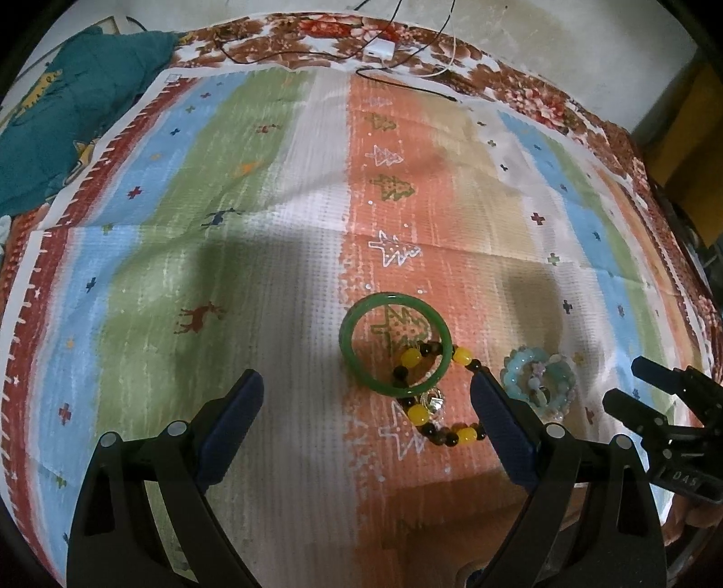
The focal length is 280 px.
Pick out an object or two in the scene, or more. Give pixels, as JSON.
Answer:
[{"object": "smooth green bangle", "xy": [395, 346]}]

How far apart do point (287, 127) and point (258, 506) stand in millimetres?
361

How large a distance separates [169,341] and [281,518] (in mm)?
133

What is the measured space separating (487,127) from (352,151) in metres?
0.294

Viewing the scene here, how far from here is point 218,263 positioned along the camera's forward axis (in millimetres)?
183

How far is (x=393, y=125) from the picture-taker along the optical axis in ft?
1.033

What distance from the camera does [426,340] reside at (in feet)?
0.640

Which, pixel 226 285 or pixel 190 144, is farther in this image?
pixel 190 144

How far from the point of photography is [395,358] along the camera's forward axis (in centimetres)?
18.4

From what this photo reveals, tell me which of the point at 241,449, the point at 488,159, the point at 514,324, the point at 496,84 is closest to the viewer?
the point at 241,449

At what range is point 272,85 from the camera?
0.328 meters

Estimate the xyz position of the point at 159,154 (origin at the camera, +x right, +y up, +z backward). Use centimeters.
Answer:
(-24.8, 17.3, -23.0)

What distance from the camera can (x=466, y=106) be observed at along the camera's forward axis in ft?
1.366

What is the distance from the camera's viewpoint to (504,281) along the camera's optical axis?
234 mm

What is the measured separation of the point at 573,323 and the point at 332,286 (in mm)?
245

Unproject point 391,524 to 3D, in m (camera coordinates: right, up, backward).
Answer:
(0.016, -0.140, -0.130)

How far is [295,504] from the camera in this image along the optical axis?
0.411 feet

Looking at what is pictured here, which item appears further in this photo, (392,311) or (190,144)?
(190,144)
